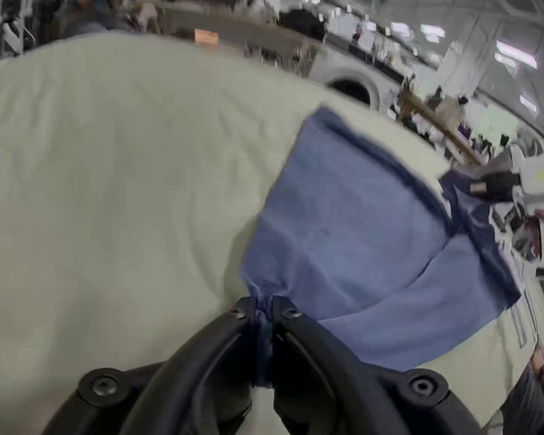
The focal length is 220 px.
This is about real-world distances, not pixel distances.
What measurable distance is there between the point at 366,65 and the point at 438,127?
0.73m

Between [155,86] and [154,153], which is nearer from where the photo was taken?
[154,153]

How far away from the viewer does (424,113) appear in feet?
3.73

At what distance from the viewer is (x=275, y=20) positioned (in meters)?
0.84

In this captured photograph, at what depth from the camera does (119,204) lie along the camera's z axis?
133 millimetres

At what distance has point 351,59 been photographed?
972mm

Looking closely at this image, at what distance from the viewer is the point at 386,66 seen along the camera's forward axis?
3.232ft

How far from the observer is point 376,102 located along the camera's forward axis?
1.17m

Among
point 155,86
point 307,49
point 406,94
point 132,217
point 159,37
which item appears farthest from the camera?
point 406,94

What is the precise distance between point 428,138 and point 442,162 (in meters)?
3.52

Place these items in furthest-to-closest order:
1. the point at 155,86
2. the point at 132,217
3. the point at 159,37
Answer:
the point at 159,37 > the point at 155,86 > the point at 132,217

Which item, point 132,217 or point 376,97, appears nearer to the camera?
point 132,217

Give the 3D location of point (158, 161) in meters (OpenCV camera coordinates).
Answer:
(-0.099, -0.048, 0.168)

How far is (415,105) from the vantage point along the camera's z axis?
1.11 meters

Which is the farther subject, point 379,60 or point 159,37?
point 379,60

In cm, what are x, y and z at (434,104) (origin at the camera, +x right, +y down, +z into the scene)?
(140.8, -92.9, 134.9)

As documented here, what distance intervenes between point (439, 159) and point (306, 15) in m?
1.02

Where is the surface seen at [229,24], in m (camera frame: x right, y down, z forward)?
(-0.191, -0.921, 0.744)

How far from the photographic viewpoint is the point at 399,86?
41.85 inches

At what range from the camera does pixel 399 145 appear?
1.905 feet

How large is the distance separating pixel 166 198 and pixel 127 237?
4.3cm

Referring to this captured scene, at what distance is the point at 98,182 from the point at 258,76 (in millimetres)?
484

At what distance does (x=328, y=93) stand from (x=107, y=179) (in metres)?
0.80
